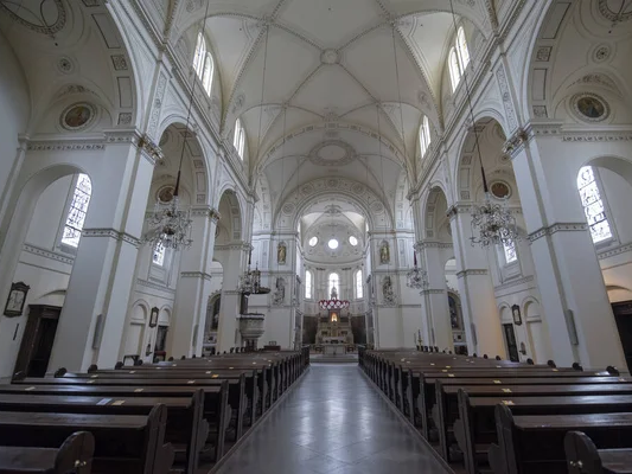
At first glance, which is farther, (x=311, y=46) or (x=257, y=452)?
(x=311, y=46)

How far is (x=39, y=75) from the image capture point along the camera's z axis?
822cm

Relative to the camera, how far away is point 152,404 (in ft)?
8.47

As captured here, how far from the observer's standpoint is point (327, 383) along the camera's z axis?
10.1 m

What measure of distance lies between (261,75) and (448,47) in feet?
25.4

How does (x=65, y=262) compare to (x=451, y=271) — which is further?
(x=451, y=271)

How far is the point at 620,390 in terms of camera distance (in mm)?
2904

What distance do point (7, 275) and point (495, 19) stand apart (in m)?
14.2

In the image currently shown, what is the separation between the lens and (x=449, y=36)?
1192 cm

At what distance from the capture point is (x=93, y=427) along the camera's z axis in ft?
6.55

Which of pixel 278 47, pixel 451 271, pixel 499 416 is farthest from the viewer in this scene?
pixel 451 271

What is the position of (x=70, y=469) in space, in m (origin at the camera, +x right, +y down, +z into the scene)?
(-1.07, 1.02, 1.43)

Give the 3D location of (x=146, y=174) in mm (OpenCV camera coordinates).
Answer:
(-4290, -1586, 8241)

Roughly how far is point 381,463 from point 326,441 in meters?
1.00

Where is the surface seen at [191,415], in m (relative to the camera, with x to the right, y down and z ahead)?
(-1.05, 1.52, 2.75)

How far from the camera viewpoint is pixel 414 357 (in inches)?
353

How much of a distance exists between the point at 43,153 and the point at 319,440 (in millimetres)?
9521

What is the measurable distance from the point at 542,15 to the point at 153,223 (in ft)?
31.9

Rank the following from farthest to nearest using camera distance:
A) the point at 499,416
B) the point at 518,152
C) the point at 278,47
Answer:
the point at 278,47 > the point at 518,152 > the point at 499,416

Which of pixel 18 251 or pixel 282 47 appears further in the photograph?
pixel 282 47

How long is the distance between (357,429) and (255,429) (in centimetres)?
157

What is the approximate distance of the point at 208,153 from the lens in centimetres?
1239

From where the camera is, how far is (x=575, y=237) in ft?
21.6
